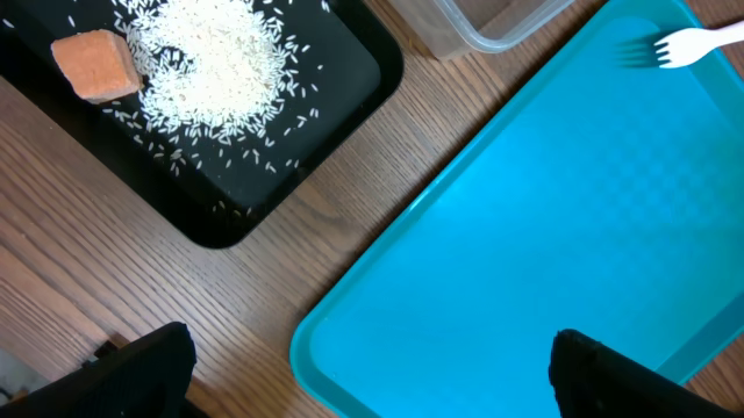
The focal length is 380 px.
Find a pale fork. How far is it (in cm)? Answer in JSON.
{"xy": [691, 42], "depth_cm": 27.1}
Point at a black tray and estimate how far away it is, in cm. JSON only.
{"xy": [355, 48], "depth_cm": 27.0}
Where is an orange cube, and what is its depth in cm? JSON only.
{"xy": [91, 53], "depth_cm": 23.3}
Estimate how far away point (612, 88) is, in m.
0.293
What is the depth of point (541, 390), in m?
0.344
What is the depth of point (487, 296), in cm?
32.0
